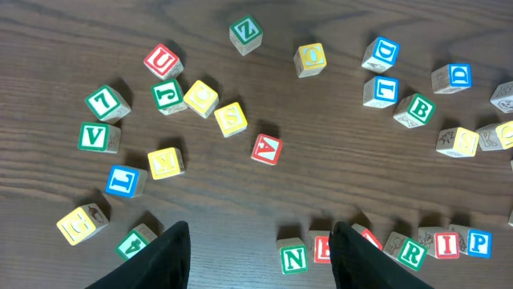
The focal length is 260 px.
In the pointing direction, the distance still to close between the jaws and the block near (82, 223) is 13.8 cm.
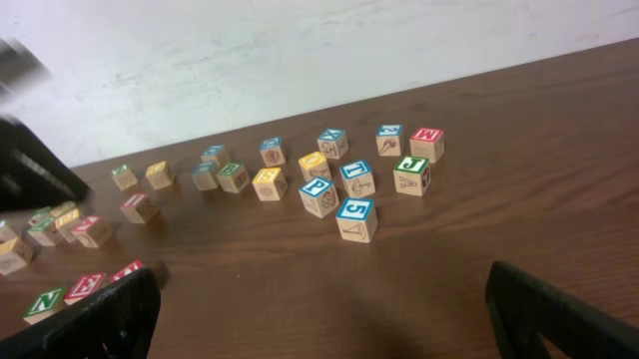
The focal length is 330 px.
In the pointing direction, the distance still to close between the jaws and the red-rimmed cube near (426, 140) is 29.0 cm.
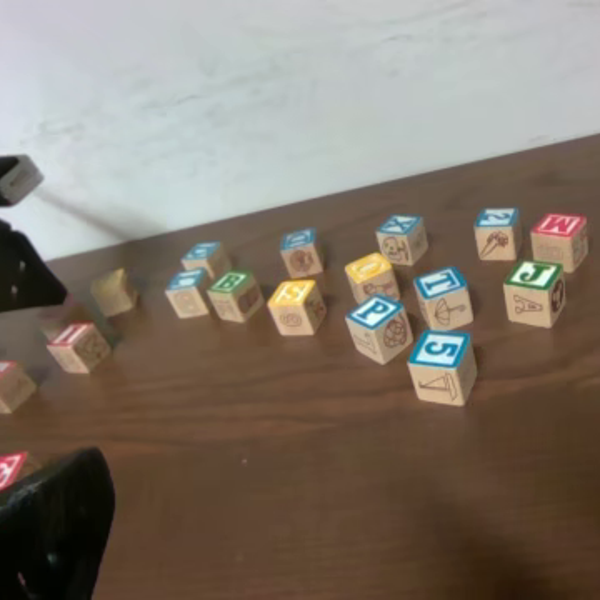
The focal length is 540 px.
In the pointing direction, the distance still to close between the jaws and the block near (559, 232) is 29.2 cm.
